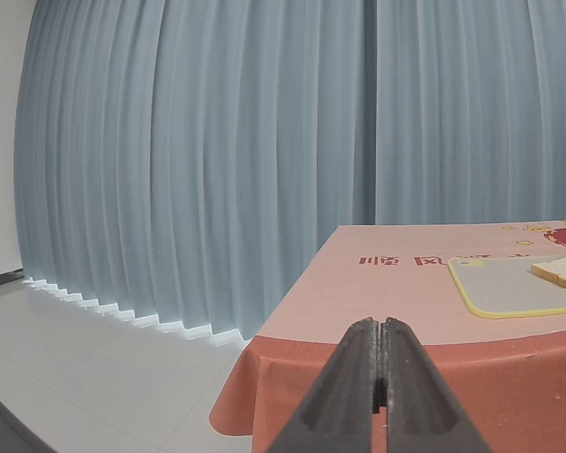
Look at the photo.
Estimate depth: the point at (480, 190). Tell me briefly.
About 3.5 ft from the camera.
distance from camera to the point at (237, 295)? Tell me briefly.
Somewhere near 5.2 ft.
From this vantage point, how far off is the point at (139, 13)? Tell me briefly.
Roughly 4.9 ft from the viewpoint.
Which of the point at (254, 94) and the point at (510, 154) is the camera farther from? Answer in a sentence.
It would be the point at (254, 94).
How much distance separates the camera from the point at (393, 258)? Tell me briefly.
About 1.6 ft from the camera.
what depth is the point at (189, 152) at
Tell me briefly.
Roughly 4.9 ft from the viewpoint.
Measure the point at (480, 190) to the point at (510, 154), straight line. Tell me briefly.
Looks like 0.7 ft.
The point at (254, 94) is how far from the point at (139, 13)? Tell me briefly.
Estimated: 3.4 ft.
